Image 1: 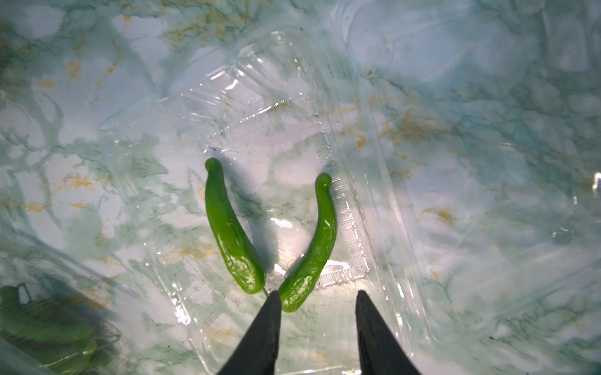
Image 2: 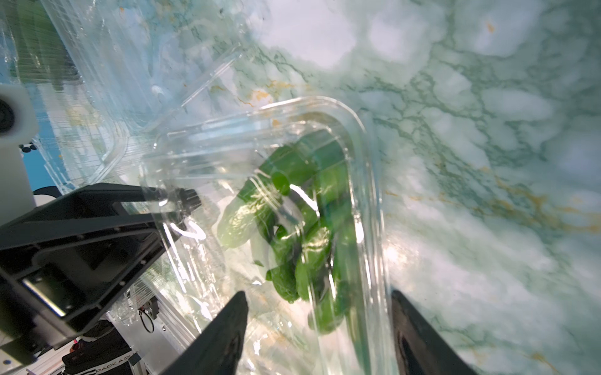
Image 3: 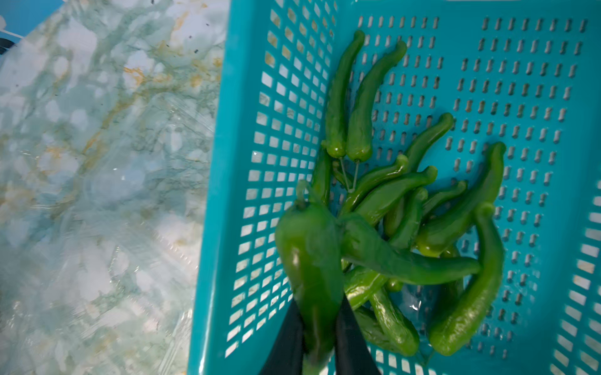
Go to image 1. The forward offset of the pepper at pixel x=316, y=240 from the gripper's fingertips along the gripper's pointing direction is 58 millimeters.
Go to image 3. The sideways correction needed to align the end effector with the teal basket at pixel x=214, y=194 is 52 millimeters to the left.
